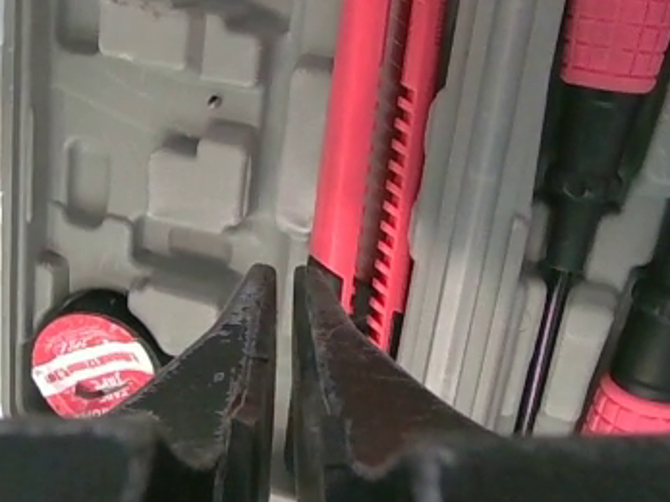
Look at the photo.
depth check: the spot at (609, 83) beyond the spot at (506, 394)? No
What is the Euclidean distance between the spot at (506, 394) and the spot at (609, 83)? Roughly 77 millimetres in a straight line.
From the camera's point of view, which is nearer: the spot at (155, 114) or the spot at (624, 188)? It looks like the spot at (624, 188) is nearer.
Distance of the spot at (120, 89) from the lens? It's 197 millimetres away.
Estimate depth: the spot at (323, 209). The spot at (323, 209) sits about 180 millimetres away.
